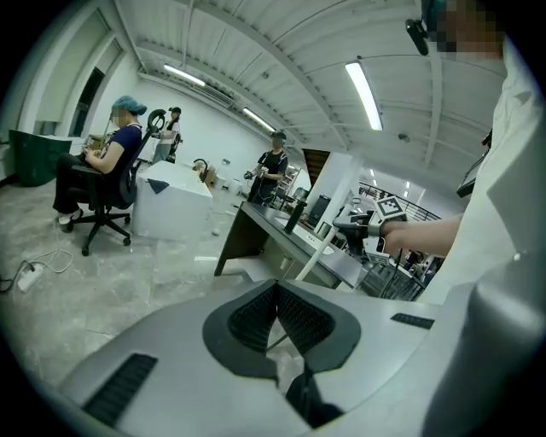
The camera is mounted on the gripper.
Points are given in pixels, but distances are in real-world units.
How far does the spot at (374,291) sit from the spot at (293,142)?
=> roughly 500.2 cm
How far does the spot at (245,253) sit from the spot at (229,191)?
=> roughly 378.3 cm
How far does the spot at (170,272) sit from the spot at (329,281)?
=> roughly 112.9 cm
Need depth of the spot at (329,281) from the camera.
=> Looks like 47.5 cm.
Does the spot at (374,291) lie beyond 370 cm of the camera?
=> no
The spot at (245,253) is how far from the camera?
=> It's 118.1 cm away.
